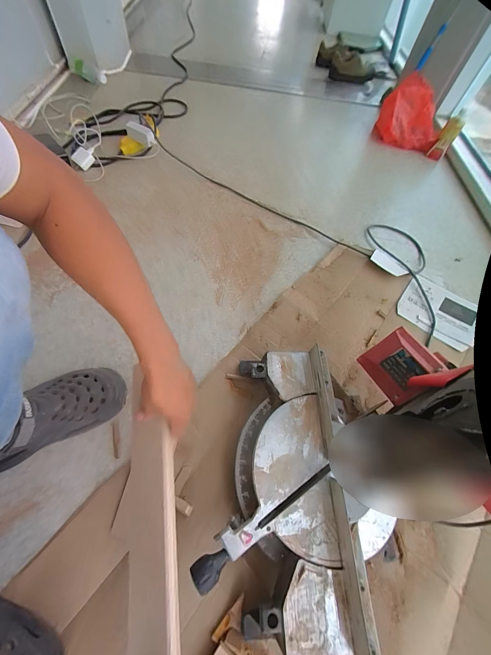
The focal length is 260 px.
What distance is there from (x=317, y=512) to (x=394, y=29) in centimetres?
254.3

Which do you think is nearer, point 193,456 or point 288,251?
point 193,456

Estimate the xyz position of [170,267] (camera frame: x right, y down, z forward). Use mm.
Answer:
(-218, -173, 755)

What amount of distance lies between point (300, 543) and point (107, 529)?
32.6 cm

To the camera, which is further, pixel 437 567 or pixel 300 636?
pixel 437 567

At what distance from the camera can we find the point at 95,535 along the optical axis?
0.45 meters

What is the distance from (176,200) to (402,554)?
106.1 centimetres

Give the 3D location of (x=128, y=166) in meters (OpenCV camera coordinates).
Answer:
(-0.425, -0.582, 0.946)

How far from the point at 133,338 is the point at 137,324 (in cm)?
2.1

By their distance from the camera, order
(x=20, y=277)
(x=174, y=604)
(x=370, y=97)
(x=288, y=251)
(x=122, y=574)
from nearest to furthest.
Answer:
(x=20, y=277)
(x=174, y=604)
(x=122, y=574)
(x=288, y=251)
(x=370, y=97)

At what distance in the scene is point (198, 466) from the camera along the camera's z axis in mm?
509

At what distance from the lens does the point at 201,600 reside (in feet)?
1.37

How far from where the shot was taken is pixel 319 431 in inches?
19.22

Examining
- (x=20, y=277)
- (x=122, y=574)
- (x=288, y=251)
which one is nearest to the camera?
(x=20, y=277)

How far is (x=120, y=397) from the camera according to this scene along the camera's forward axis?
52.9 cm

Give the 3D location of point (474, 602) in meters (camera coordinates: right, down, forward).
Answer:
(0.387, 0.465, 0.441)

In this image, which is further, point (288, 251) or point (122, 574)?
point (288, 251)

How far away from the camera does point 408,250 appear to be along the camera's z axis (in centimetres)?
81.7

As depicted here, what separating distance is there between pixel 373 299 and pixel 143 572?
768 millimetres

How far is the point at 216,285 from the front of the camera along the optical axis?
72.8cm

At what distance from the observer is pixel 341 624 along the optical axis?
36.8 centimetres

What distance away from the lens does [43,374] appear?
1.838 ft

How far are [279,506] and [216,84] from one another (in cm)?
175.8
